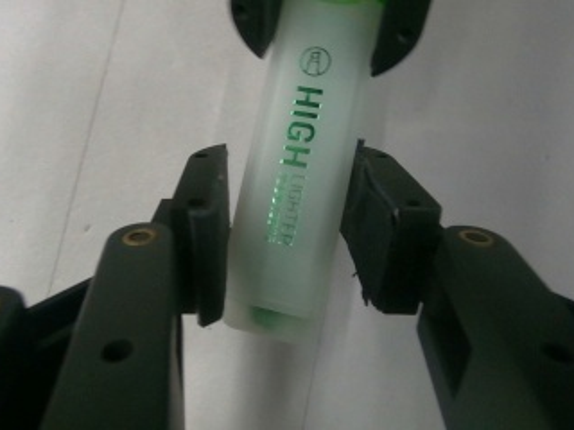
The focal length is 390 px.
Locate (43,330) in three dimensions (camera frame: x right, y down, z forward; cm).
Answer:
(-4.1, 2.0, 6.3)

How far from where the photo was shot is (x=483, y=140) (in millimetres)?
124

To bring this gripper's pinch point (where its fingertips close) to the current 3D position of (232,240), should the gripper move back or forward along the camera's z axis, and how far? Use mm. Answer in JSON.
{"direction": "back", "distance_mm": 22}

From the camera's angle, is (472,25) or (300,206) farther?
(472,25)

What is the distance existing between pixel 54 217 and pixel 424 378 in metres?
0.131

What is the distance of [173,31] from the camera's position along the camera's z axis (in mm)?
136

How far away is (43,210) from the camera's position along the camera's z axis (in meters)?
0.132

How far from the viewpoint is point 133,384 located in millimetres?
44

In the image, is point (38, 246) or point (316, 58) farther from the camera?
point (38, 246)

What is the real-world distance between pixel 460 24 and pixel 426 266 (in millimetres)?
95

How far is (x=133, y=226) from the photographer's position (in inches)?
2.95

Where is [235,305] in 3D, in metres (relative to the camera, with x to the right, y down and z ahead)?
(-0.011, 0.020, 0.086)

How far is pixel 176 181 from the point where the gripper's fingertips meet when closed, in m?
0.041

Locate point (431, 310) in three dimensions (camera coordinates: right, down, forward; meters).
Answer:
(0.026, 0.017, 0.072)

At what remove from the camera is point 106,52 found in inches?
5.40

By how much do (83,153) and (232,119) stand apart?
0.055 m

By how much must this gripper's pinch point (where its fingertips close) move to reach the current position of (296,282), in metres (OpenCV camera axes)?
(0.005, 0.020, -0.020)

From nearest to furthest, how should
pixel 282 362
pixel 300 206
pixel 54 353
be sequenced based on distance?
pixel 54 353, pixel 300 206, pixel 282 362

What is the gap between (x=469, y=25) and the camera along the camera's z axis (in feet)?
0.424

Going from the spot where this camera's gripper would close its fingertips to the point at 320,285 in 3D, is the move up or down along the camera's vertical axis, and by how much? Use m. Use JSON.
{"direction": "down", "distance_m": 0.020}

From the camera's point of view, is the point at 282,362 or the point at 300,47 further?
the point at 282,362

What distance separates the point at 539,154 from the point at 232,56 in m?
0.102

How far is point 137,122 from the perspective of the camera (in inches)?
5.23

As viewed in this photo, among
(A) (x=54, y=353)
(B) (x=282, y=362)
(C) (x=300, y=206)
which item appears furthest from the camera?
(B) (x=282, y=362)

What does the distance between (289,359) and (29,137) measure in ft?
0.396

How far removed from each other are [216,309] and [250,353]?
0.046 m

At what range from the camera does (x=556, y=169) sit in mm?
121
